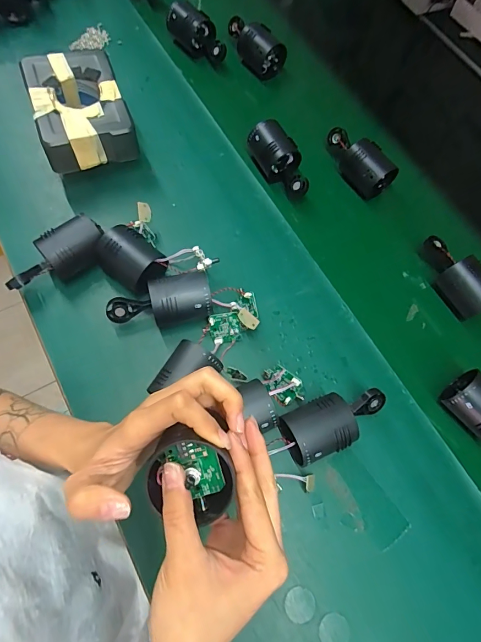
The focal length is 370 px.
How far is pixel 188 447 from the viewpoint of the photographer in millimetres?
232

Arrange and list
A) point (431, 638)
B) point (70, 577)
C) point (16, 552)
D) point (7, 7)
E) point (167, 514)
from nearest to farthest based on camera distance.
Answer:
1. point (167, 514)
2. point (16, 552)
3. point (70, 577)
4. point (431, 638)
5. point (7, 7)

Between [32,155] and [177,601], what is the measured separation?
553mm

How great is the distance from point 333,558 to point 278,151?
49.4 centimetres

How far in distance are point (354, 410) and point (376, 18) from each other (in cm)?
97.7

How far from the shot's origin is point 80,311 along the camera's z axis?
452 mm

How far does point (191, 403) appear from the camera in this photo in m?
0.218

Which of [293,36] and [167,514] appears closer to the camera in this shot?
[167,514]

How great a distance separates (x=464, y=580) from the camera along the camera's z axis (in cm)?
37.7

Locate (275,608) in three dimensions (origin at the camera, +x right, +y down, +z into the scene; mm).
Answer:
(34, 274, 355)

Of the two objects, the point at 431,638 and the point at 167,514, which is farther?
the point at 431,638

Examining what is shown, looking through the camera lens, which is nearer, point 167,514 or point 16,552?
point 167,514

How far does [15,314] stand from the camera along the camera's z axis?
1224 millimetres

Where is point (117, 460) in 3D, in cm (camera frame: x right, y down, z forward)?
(-7.8, 8.8, 23.6)

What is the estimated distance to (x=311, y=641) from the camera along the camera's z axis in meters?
0.348

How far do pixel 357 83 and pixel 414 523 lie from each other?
39.44 inches

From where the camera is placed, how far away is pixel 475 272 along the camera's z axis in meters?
0.466

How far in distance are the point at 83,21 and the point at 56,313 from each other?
529 mm

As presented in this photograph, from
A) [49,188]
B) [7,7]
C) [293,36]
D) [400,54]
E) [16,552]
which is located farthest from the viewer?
[293,36]

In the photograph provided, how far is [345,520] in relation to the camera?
1.267 ft

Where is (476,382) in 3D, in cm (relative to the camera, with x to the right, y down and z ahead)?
(25.9, 6.8, 41.0)

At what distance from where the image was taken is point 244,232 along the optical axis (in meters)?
0.508

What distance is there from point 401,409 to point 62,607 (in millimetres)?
368
